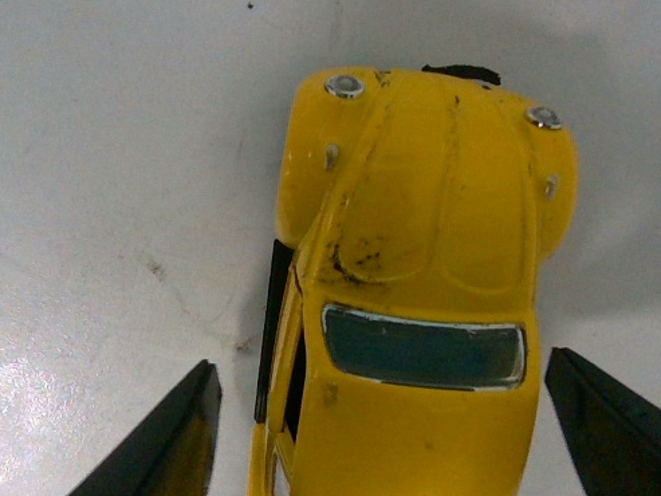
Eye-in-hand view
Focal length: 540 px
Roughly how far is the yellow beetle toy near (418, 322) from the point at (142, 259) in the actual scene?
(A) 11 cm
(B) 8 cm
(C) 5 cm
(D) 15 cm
C
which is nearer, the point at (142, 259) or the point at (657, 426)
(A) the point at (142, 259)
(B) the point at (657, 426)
B
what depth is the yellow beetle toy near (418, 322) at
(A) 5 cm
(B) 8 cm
B
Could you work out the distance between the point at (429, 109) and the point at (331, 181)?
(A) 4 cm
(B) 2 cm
B
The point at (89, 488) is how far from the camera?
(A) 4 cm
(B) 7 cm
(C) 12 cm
B
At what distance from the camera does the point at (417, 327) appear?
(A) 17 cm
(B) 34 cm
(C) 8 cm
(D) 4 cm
C
